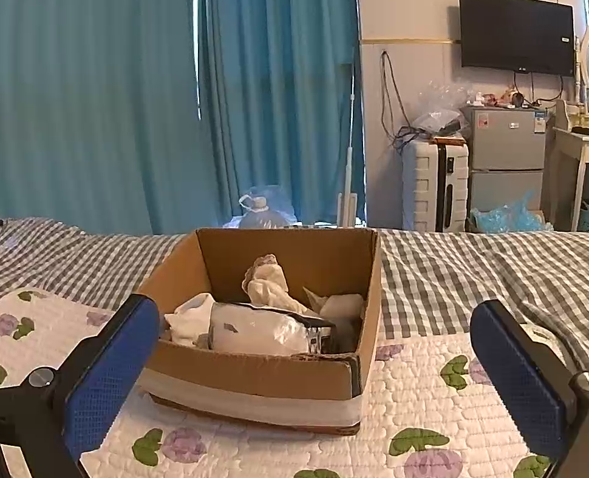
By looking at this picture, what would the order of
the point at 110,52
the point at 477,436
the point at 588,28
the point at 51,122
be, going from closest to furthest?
the point at 477,436, the point at 51,122, the point at 110,52, the point at 588,28

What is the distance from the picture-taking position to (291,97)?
203.8cm

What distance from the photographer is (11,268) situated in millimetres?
555

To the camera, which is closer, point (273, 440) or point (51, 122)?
point (273, 440)

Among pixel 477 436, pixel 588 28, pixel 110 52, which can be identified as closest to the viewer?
pixel 477 436

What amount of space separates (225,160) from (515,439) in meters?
2.133

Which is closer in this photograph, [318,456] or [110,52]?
[318,456]

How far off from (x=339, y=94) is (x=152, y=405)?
196.0cm

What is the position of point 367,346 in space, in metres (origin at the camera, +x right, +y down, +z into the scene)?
(0.055, 0.083, 0.275)

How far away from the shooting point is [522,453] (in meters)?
0.239

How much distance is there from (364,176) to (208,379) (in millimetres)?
1931

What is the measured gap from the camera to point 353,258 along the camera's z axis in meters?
0.407

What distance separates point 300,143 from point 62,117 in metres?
1.363

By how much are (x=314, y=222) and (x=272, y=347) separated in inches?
79.61

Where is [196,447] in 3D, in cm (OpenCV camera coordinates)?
(-9.1, 19.4, 29.7)

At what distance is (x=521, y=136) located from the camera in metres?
1.462

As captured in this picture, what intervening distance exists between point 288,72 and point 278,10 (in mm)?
382

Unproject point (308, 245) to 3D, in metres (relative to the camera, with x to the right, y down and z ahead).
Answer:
(0.015, 0.008, 0.412)

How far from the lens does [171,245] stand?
1.999ft

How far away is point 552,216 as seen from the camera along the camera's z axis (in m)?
1.743

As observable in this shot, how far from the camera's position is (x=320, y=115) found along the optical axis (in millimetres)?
2047

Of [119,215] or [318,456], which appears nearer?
[318,456]

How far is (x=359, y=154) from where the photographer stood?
206.2 centimetres
